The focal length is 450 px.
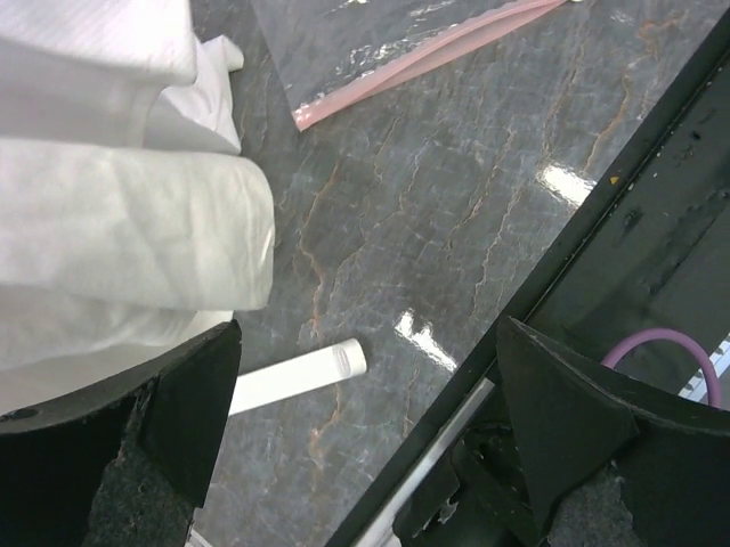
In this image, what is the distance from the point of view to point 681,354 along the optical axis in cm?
32.1

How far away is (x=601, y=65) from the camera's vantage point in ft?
1.110

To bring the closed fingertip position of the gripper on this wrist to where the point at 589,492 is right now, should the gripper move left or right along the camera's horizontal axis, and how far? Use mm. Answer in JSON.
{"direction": "right", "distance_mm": 44}

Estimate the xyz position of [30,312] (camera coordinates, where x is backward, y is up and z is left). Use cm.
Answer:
(-14.4, -1.2, 11.1)

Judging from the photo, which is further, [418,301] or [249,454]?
[249,454]

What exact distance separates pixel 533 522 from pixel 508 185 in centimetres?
23.9

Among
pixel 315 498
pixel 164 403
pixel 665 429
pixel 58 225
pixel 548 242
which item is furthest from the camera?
pixel 315 498

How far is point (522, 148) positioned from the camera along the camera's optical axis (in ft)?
1.151

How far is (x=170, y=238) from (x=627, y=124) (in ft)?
1.098

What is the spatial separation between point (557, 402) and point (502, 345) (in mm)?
45

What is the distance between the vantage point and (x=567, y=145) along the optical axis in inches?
13.52

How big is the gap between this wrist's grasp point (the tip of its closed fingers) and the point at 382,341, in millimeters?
228

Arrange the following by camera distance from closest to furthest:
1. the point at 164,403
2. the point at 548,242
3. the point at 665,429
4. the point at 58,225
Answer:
1. the point at 665,429
2. the point at 164,403
3. the point at 58,225
4. the point at 548,242

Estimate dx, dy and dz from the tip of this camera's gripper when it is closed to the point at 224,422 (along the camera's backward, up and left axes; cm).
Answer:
(1.6, -2.6, 4.3)

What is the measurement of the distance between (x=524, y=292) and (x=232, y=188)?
0.811 ft

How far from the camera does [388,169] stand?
374mm

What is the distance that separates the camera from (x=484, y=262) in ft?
1.171

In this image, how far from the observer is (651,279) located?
0.327 metres

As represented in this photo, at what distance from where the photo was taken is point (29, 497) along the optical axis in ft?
0.194

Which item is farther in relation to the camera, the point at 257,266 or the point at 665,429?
the point at 257,266

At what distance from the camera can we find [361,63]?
0.379 metres

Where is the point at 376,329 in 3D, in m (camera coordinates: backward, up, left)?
(-0.375, -0.046, -0.005)

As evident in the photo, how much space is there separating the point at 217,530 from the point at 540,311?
348mm

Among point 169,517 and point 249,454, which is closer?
point 169,517

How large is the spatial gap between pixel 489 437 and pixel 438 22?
321 millimetres

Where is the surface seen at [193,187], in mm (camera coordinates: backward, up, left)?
(-167, 33, 67)

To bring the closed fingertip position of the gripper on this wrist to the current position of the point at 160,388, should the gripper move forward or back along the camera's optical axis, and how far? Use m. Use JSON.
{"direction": "back", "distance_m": 0.056}
